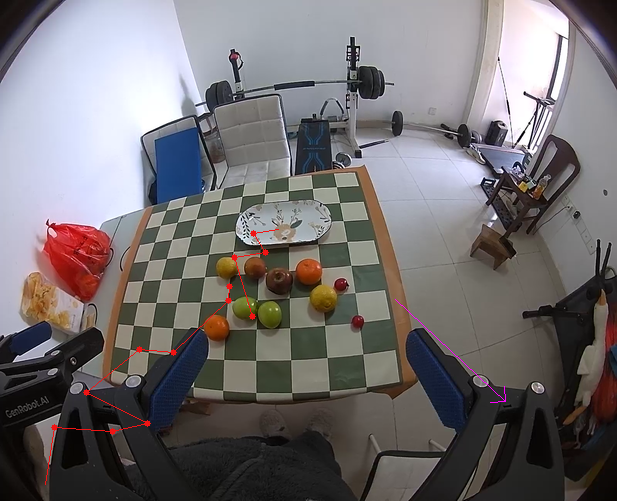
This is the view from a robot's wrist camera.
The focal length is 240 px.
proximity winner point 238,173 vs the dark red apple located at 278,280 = the dark red apple located at 278,280
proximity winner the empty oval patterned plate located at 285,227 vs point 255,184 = the empty oval patterned plate located at 285,227
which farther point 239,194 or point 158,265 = point 239,194
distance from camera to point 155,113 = 114.8 centimeters
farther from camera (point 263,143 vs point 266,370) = point 263,143
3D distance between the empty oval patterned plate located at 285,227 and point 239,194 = 23.6 centimeters
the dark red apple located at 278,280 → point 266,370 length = 20.0 centimeters
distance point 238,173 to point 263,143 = 22.5 centimeters
